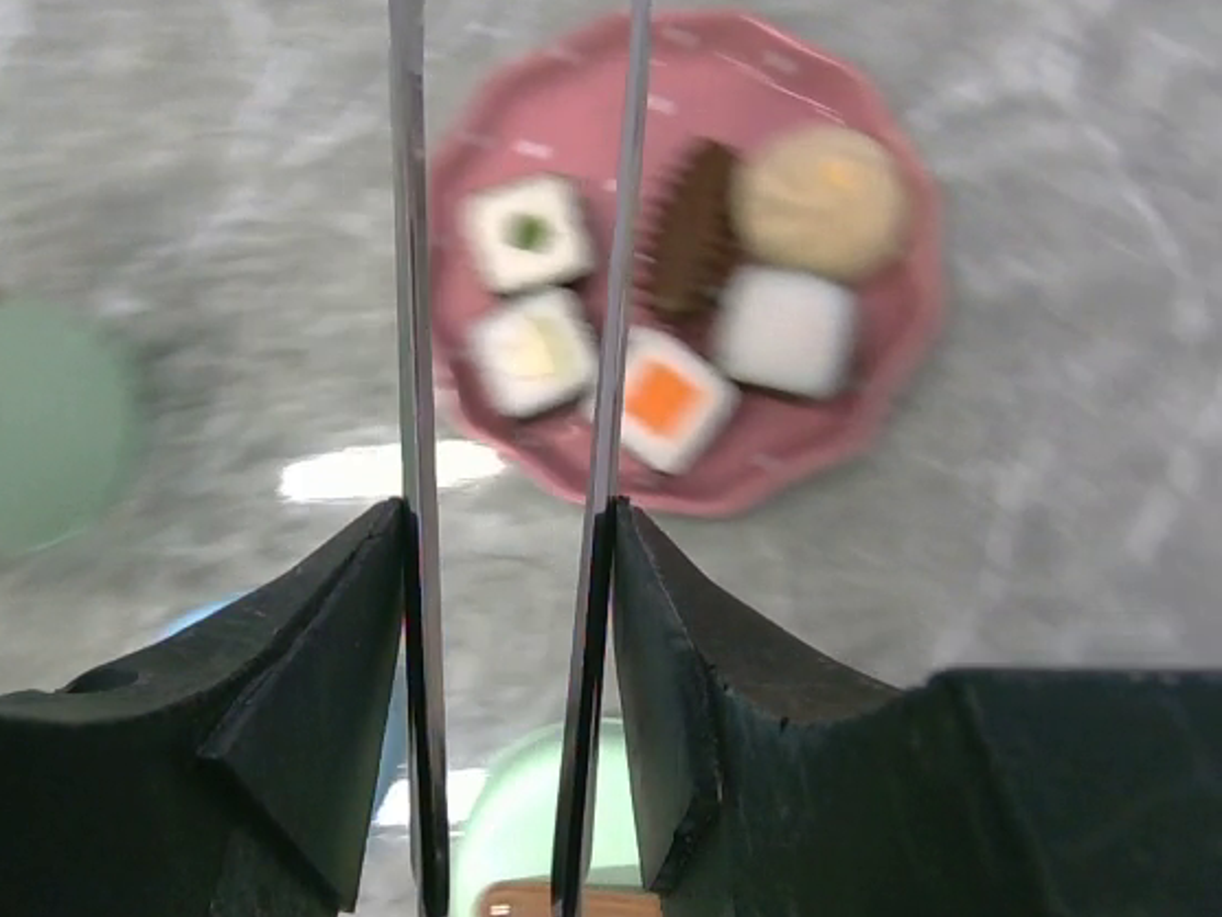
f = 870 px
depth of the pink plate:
0.34 m
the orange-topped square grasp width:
0.02 m
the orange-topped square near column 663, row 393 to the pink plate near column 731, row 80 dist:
0.13 m
